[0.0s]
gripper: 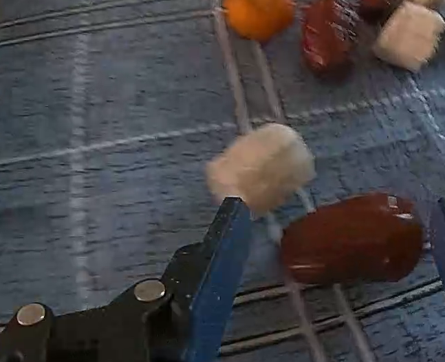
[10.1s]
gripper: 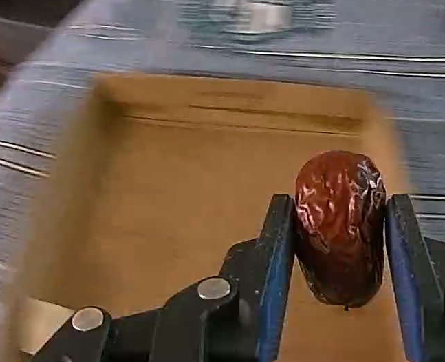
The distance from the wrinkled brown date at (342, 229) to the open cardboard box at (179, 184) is 7.2 inches.
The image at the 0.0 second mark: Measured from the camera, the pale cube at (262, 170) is 5.4 inches away.
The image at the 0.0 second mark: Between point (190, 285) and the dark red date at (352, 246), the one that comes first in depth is point (190, 285).
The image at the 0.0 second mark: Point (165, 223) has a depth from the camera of 6.1 inches.
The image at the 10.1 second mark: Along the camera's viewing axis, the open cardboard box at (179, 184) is 10.9 inches out.
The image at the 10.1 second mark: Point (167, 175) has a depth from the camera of 11.1 inches.
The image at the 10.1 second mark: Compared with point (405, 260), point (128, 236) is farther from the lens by 6.8 inches.
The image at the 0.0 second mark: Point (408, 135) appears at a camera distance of 6.7 inches.
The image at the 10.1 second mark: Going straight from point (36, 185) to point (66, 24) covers 7.6 inches.
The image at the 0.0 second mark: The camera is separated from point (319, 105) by 7.1 inches.
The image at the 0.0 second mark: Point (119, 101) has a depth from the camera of 7.1 inches.
